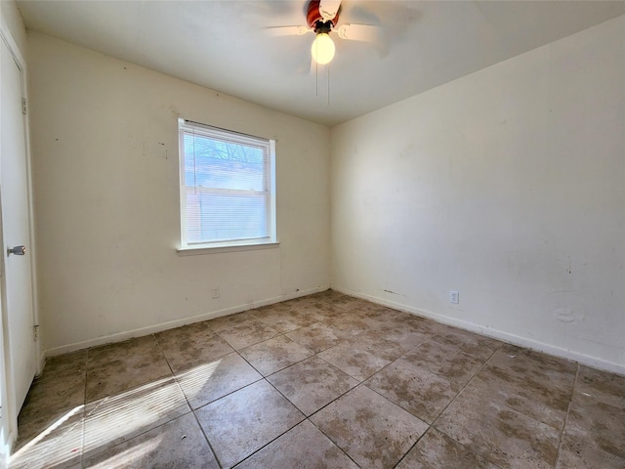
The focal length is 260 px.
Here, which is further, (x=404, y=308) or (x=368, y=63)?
(x=404, y=308)

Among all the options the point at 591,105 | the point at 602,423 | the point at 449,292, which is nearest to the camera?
the point at 602,423

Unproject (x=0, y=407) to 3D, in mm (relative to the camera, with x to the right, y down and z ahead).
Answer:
(-1361, 756, 1125)

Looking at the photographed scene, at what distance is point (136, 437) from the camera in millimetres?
1295

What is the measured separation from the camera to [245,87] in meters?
2.66

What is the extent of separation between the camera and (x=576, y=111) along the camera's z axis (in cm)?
192

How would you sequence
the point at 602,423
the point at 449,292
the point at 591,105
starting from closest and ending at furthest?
the point at 602,423 < the point at 591,105 < the point at 449,292

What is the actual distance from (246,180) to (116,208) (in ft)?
4.32

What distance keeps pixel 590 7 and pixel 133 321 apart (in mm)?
4142

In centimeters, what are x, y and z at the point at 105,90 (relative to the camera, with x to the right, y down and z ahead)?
(-173, -121, 216)

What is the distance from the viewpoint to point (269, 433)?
51.6 inches

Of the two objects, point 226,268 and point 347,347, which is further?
point 226,268

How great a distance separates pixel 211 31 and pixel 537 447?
3.13 metres

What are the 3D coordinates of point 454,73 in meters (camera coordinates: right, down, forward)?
(1.33, -1.51, 2.42)

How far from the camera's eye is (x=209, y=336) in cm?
239

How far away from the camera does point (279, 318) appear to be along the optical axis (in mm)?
2828

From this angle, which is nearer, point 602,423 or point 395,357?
point 602,423

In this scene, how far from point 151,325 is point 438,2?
11.0 feet

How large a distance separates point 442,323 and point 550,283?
38.4 inches

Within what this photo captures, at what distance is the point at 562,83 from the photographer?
1.97 metres

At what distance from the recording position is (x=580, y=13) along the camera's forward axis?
1.70 meters

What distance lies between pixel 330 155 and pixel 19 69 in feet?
10.1

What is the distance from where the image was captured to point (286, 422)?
1.38 metres
